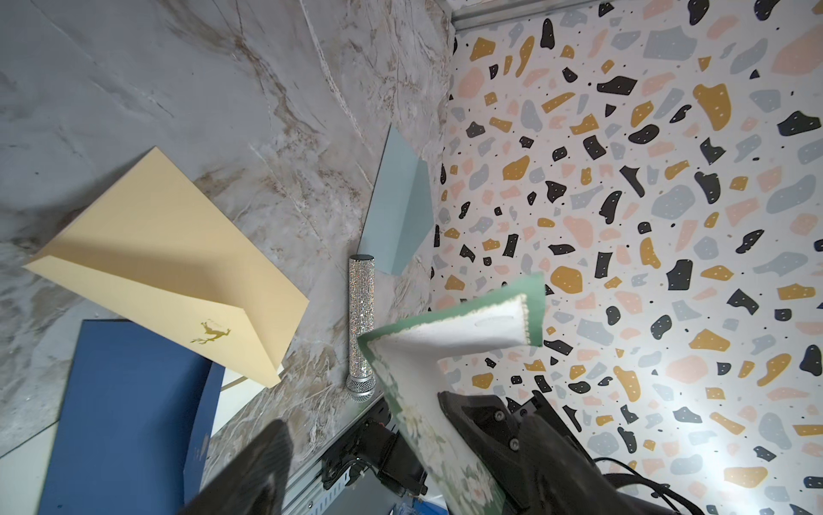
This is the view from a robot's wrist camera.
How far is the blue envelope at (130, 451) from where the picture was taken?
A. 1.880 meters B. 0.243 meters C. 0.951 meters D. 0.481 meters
B
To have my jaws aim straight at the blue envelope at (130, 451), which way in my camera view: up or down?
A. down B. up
A
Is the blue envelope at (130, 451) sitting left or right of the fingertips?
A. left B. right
A
